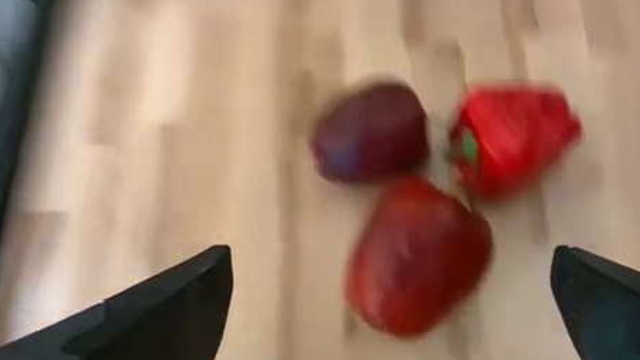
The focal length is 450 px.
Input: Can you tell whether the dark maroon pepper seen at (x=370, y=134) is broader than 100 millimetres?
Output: Nope
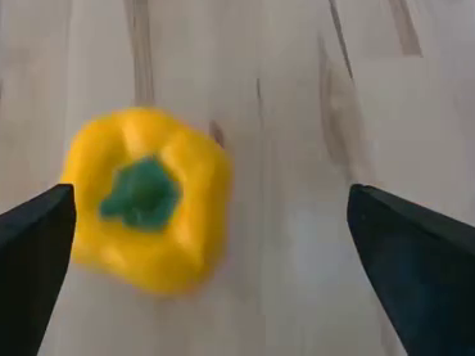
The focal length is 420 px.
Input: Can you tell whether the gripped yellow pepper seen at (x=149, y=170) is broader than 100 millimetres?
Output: Nope
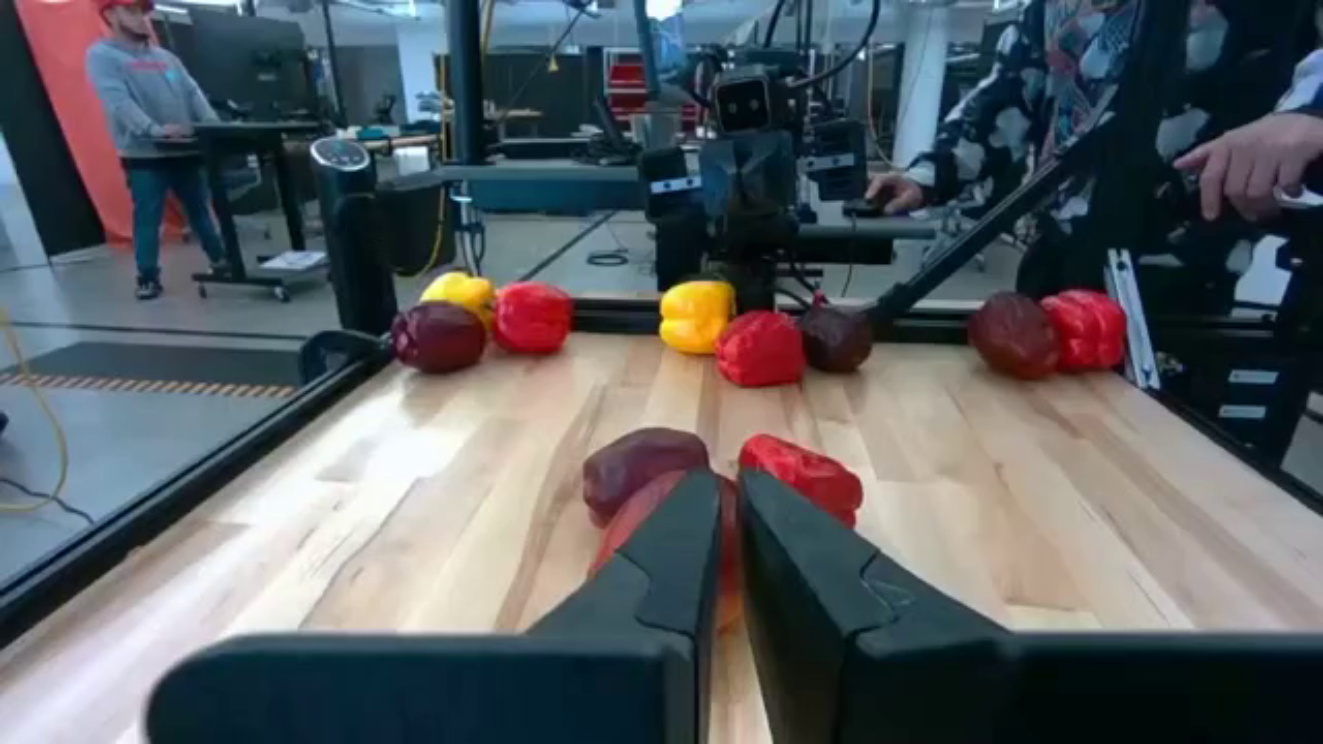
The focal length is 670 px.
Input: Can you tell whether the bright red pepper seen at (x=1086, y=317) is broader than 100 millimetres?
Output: Nope
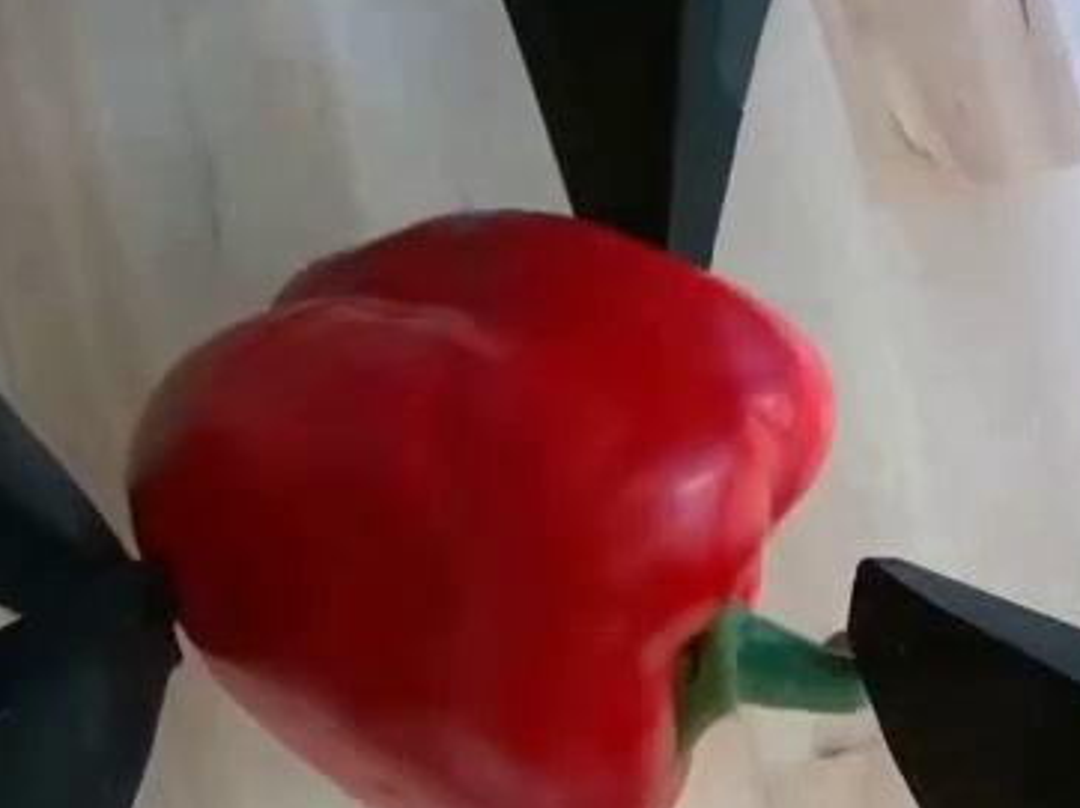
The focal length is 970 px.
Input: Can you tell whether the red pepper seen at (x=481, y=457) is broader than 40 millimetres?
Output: Yep
